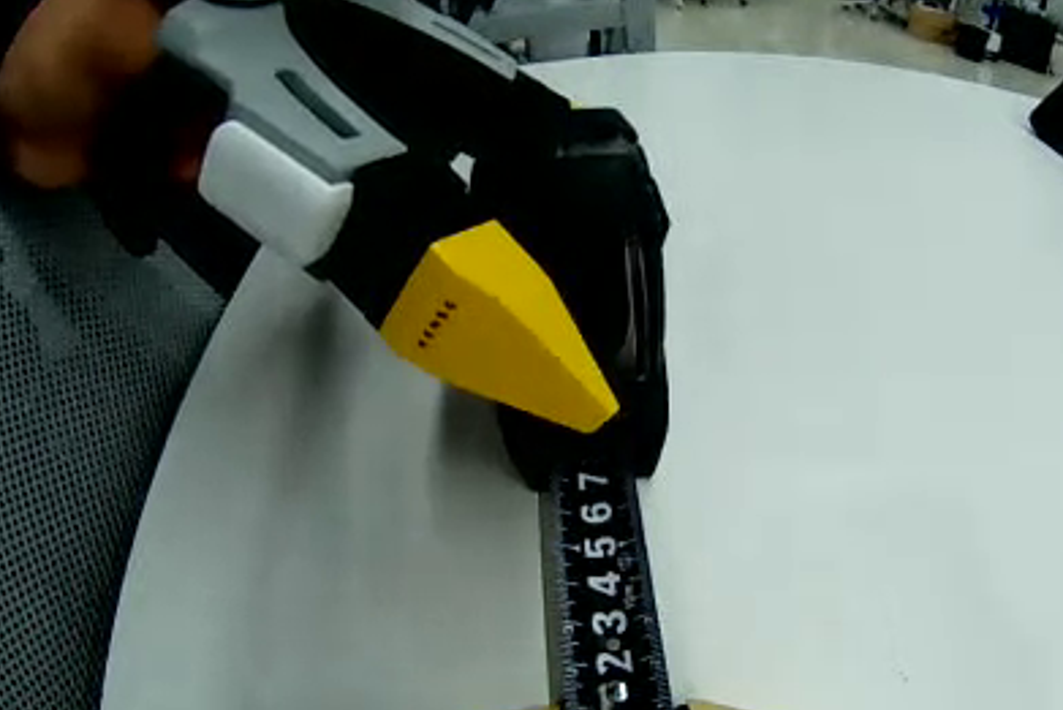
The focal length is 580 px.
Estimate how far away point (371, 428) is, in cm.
17.9
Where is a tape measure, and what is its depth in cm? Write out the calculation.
Location: (602, 624)
Edge pixels: (551, 620), (654, 608)
Size in pixels = √((654 - 551)² + (620 - 608)²) = 104 px
True size ≈ 2.3 cm
Depth = focal length × true size / size in pixels = 580 × 2.3 / 104 = 12.8 cm
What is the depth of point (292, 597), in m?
0.144
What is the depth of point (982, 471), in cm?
15.6
